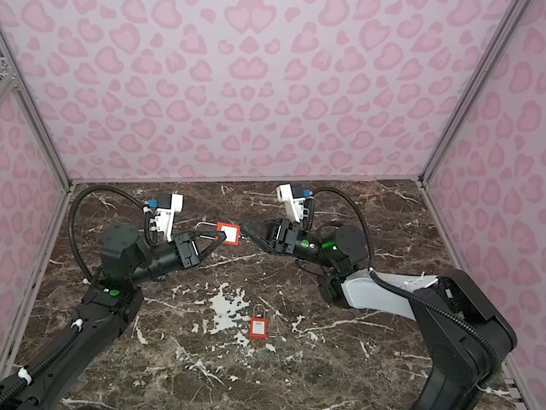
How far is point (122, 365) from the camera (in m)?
0.862
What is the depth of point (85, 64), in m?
0.964
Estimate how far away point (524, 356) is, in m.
0.886
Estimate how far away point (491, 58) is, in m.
0.926
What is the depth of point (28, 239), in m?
1.064
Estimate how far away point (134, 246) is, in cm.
60.0
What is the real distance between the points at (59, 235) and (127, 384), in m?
0.489
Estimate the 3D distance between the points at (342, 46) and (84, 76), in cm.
66.5
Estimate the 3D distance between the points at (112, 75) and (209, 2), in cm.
31.2
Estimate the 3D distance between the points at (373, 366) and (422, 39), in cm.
78.6
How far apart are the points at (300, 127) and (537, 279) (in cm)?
68.0
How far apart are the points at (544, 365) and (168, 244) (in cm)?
85.8
